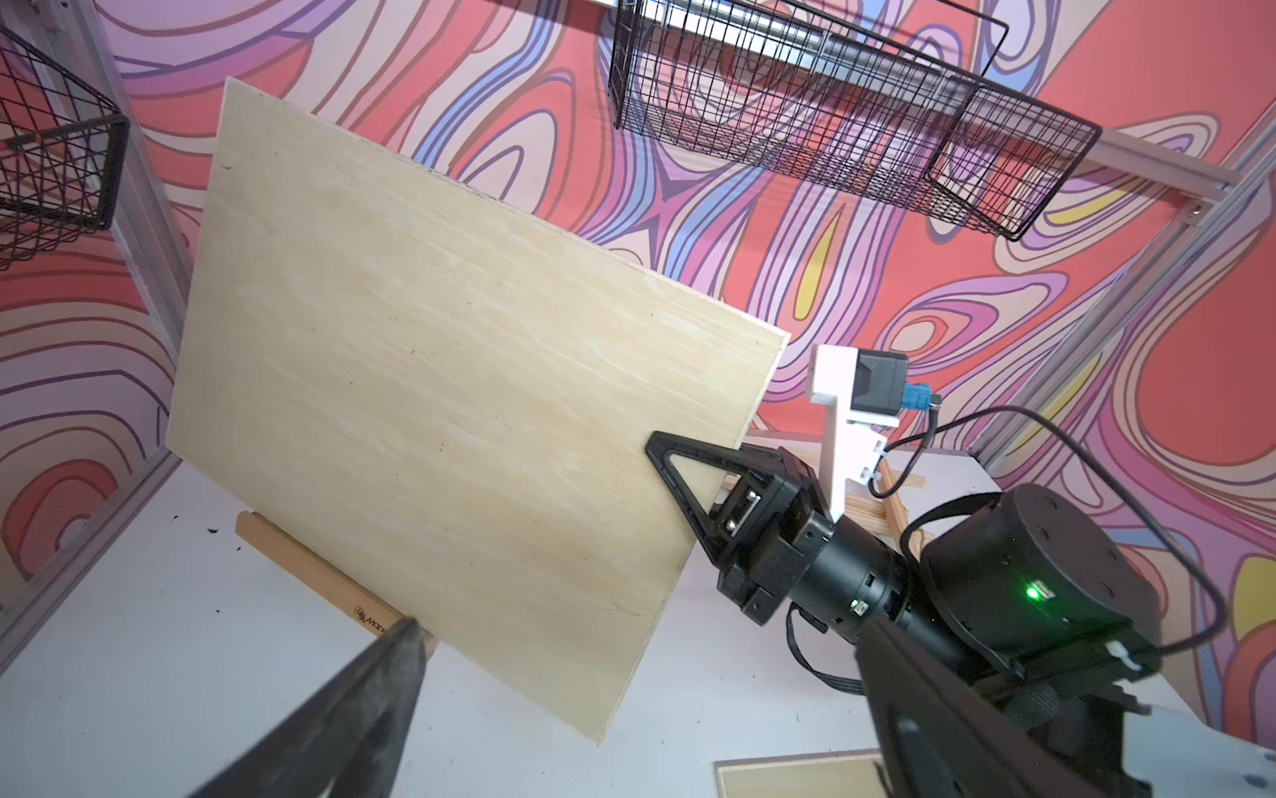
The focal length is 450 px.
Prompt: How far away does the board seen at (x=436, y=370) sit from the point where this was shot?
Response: around 289 mm

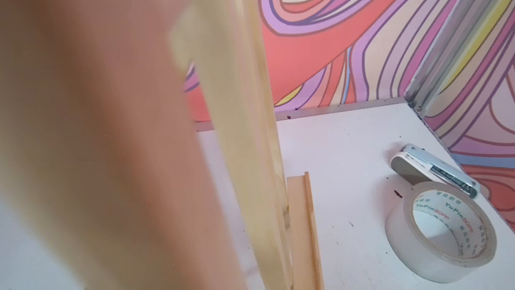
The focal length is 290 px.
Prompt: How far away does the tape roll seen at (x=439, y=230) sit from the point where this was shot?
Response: around 360 mm

